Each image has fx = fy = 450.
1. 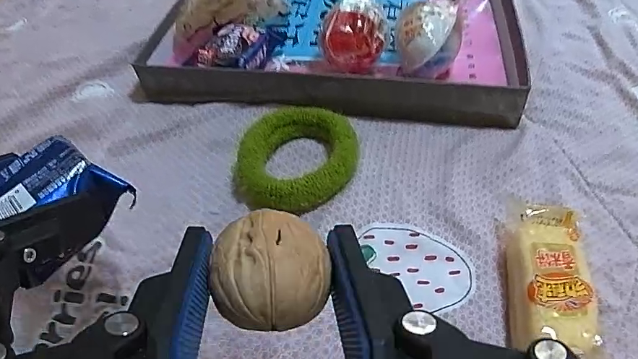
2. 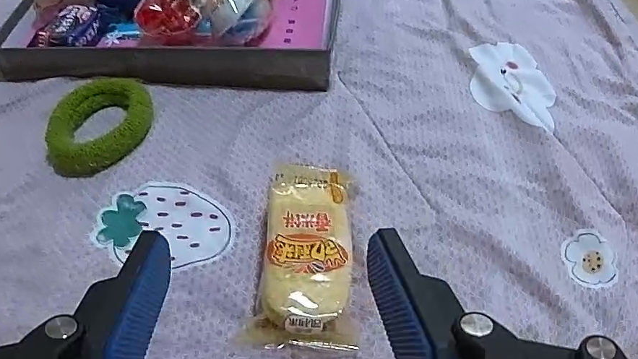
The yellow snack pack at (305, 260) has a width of 40 mm.
